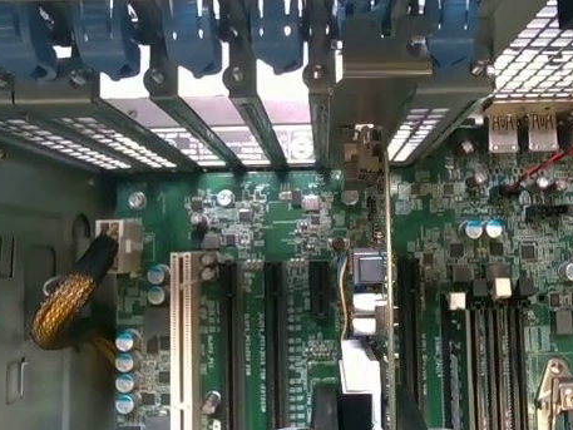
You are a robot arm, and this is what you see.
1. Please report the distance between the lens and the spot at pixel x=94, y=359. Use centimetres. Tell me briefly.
The camera sees the spot at pixel x=94, y=359 at a depth of 22.5 cm.
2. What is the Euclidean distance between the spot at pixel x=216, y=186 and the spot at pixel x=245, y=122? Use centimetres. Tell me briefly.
From the spot at pixel x=216, y=186 to the spot at pixel x=245, y=122 it is 8.6 cm.
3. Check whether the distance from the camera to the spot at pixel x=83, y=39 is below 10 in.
Yes.
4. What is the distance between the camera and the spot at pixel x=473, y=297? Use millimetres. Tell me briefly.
From where the picture was taken, the spot at pixel x=473, y=297 is about 208 mm away.
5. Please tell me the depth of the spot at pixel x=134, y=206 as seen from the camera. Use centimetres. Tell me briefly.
From the viewpoint of this photo, the spot at pixel x=134, y=206 is 23.9 cm away.
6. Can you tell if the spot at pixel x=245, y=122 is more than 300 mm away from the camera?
No.
